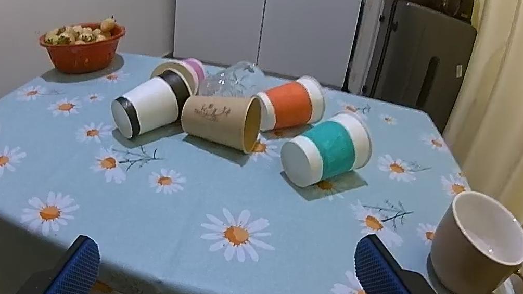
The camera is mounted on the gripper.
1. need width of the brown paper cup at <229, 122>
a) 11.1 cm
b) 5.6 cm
b
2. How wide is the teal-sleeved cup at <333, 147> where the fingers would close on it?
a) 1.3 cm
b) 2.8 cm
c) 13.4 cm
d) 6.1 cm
d
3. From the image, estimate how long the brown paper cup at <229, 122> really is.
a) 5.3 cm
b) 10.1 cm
b
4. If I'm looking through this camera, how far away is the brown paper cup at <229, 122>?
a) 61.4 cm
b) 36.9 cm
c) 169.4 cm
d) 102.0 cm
b
